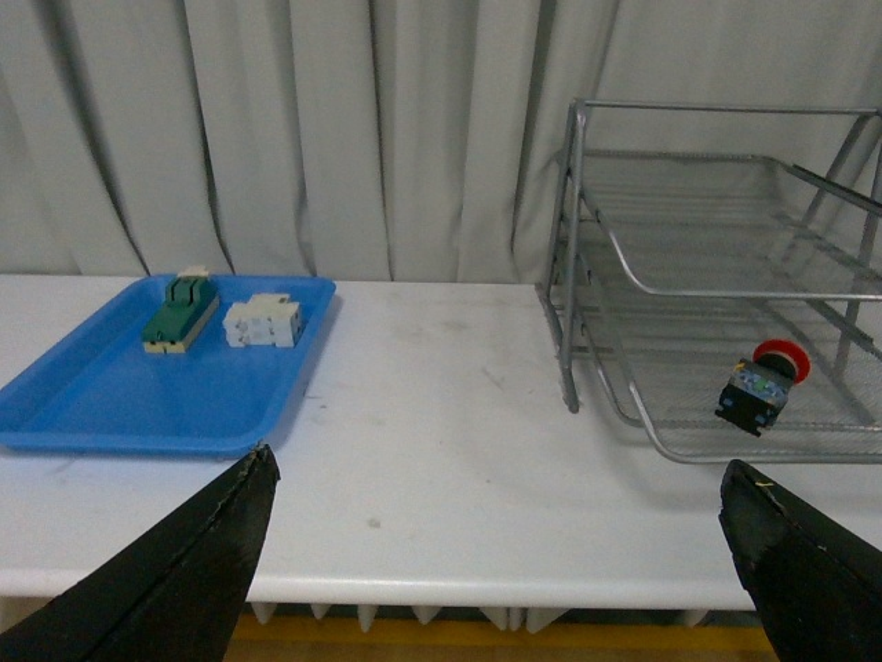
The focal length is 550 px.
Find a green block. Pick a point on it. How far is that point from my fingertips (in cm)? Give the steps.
Where the fingertips would meet: pixel (488, 455), depth ~ 10.2 cm
Green block: pixel (175, 315), depth ~ 63.1 cm
Forward = object depth - fingertip depth = 63.1 - 10.2 = 52.9 cm
Right of the fingertips ~ -31.4 cm
Down from the fingertips ~ -4.9 cm
Total distance = sqrt(forward**2 + right**2 + down**2) = sqrt(52.9**2 + (-31.4)**2 + (-4.9)**2) = 61.7 cm
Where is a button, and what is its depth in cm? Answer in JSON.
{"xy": [760, 385], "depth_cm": 37.4}
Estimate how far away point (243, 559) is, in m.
0.09
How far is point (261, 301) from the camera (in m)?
0.65
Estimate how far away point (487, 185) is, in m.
0.68
